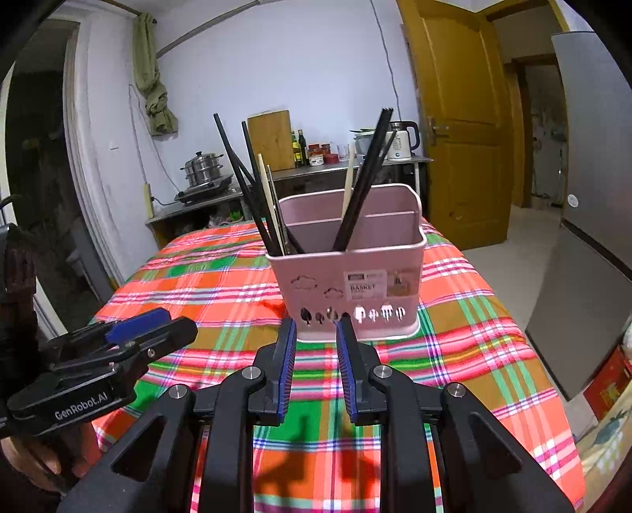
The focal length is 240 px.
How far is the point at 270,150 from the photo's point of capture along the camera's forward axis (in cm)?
155.0

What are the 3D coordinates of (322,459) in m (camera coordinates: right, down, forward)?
(0.006, 0.147, 0.139)

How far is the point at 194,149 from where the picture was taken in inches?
61.08

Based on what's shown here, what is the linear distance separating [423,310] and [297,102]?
66.50 inches

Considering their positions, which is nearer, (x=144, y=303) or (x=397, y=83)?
(x=144, y=303)

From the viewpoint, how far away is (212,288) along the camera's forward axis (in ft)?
1.294

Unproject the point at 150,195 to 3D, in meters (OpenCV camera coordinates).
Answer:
(-1.075, -0.454, 1.289)

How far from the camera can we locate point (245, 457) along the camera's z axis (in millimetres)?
45

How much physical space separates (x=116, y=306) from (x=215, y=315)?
28.9 centimetres

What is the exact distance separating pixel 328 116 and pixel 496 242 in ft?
5.481

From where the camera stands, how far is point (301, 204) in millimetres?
281

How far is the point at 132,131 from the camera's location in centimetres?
108.0

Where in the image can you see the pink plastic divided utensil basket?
(348,284)

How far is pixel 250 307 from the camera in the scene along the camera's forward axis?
1.100 ft

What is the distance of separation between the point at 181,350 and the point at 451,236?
1.763 meters

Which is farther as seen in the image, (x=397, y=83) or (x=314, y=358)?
(x=397, y=83)

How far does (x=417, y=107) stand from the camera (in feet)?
4.688

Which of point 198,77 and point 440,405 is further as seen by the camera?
point 198,77
